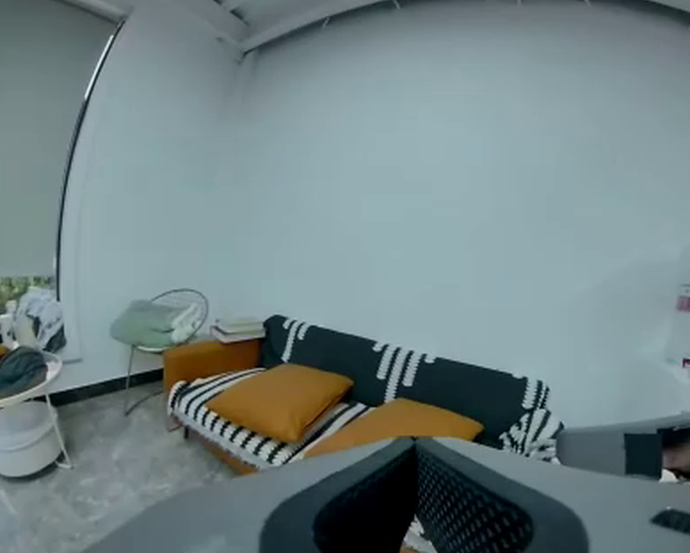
What is the depth value of the cushions at [280, 395], in centimetres?
Approx. 95.7 centimeters
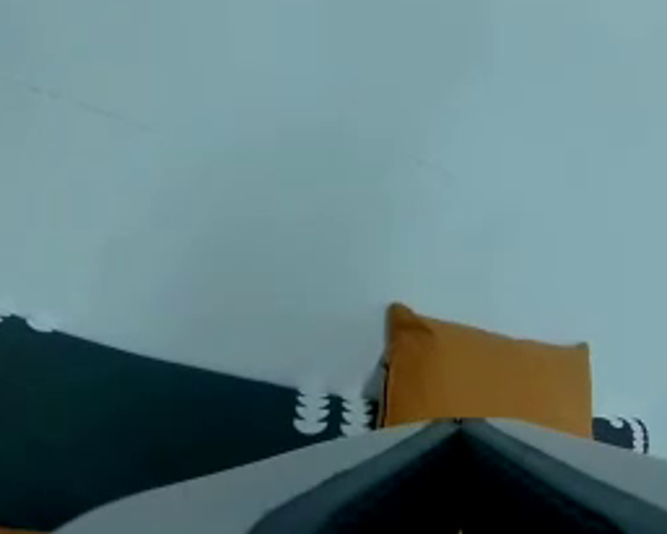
What is the depth value of the spot at [460, 11], in centimetres?
Approx. 44.3 centimeters
